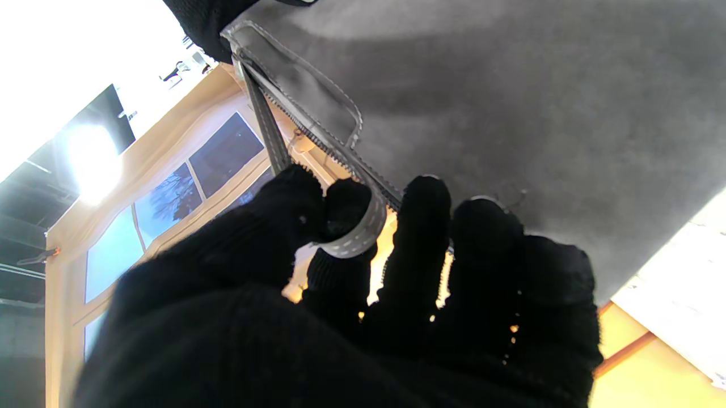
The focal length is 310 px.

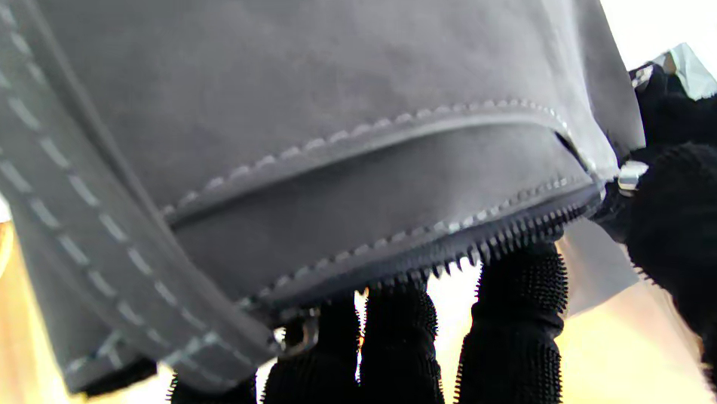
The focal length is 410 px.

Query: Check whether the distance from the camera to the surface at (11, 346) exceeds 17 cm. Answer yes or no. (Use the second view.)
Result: yes
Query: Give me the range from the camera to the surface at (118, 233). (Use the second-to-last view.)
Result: Depth: 90.9 cm.
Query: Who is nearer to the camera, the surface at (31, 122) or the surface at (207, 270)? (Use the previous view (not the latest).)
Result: Pretty sure it's the surface at (207, 270).
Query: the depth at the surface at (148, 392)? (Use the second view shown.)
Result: The camera is 41.2 cm from the surface at (148, 392).
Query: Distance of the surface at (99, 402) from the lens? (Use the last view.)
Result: I'd say 39.1 cm.
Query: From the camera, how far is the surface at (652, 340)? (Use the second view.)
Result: Roughly 81.4 cm.
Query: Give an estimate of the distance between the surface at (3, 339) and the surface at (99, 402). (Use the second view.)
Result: Somewhere around 10.2 cm.
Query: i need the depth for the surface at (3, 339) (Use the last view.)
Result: I'd say 38.6 cm.
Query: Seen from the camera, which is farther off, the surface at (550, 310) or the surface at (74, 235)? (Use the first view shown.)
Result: The surface at (74, 235), I'd say.
